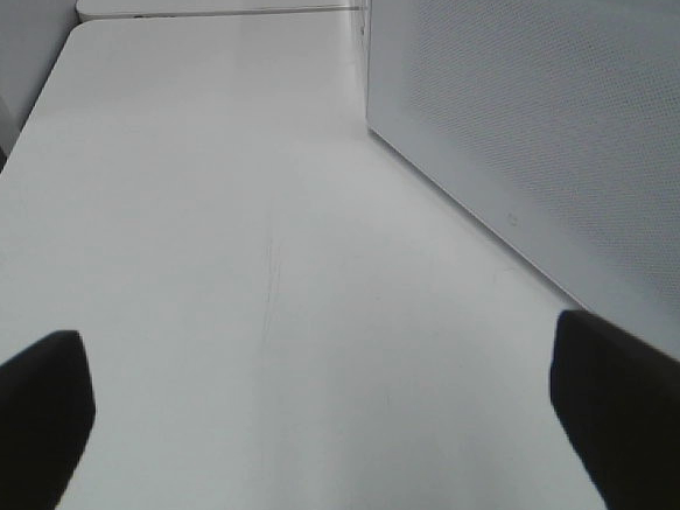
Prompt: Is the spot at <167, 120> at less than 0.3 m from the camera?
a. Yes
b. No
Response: b

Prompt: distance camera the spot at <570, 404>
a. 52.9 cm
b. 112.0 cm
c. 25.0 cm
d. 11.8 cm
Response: d

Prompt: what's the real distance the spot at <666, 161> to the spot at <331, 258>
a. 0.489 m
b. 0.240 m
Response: b

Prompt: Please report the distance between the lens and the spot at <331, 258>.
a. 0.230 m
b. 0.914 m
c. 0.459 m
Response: c

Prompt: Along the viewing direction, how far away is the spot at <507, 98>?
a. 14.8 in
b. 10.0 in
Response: a

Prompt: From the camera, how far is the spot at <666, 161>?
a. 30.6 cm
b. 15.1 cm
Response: a

